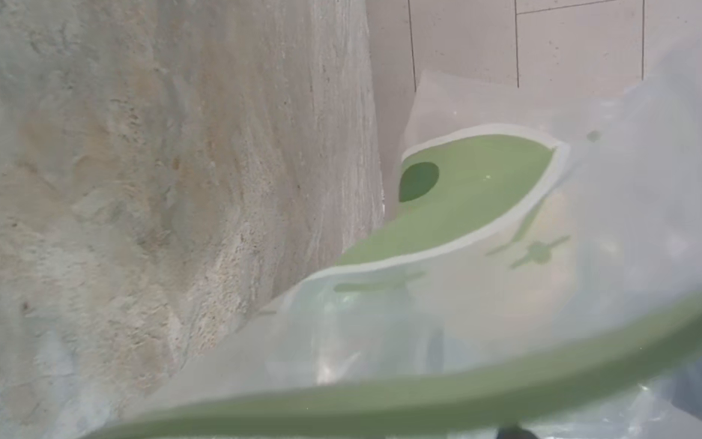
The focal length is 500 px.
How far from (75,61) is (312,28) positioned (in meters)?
0.23

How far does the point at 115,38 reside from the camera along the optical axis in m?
0.14

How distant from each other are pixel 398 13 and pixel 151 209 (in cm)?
49.5

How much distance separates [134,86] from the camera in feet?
0.50

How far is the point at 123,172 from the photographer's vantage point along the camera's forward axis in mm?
149

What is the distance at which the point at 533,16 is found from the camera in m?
0.56

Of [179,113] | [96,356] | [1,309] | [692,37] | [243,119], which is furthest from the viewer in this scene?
[692,37]

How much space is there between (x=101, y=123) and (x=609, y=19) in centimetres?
57.4

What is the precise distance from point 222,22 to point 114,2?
0.236 feet

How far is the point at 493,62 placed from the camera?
1.924 ft

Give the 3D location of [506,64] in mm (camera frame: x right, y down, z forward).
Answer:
(181, -171, 584)

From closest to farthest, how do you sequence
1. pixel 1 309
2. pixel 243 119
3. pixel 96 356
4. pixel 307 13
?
pixel 1 309 < pixel 96 356 < pixel 243 119 < pixel 307 13

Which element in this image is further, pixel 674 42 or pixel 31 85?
pixel 674 42

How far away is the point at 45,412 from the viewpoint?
0.12 m

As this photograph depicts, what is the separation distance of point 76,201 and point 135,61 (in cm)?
4.9

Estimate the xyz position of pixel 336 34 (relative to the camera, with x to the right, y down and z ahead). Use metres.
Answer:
(-0.013, -0.141, 0.393)

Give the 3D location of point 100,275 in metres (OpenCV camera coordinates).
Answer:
(-0.071, 0.014, 0.140)

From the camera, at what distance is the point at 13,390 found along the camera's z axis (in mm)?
113

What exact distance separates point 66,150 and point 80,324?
0.04 m

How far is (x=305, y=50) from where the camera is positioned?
31.5 centimetres

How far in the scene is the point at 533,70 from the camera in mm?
582

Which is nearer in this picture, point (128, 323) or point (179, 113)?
point (128, 323)

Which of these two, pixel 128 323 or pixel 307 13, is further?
pixel 307 13
